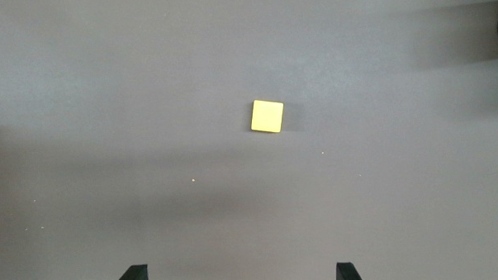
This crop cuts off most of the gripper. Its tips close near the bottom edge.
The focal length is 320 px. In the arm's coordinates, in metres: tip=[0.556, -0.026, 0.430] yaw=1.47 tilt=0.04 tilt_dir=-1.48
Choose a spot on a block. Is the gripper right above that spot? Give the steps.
Block: at (267, 115)
Where the gripper would land: (264, 156)
Error right in the picture: about 0.007 m
Error up in the picture: about 0.077 m
Picture right, in the arm's axes = (cos(yaw), sin(yaw)) = (cos(1.47), sin(1.47)) = (0.101, 0.995)
Picture up, in the arm's axes = (-sin(yaw), cos(yaw)) = (-0.995, 0.101)
Move = error right * picture right + error up * picture up = 0.007 * (0.101, 0.995) + 0.077 * (-0.995, 0.101) = (-0.076, 0.015) m
Target = tip + move = (0.556, -0.026) + (-0.076, 0.015) = (0.480, -0.011) m
Distance to move = sqrt((-0.076)^2 + 0.015^2) = 0.077 m
Lined up (within 0.02 m)? 0.077 >= 0.02, so no
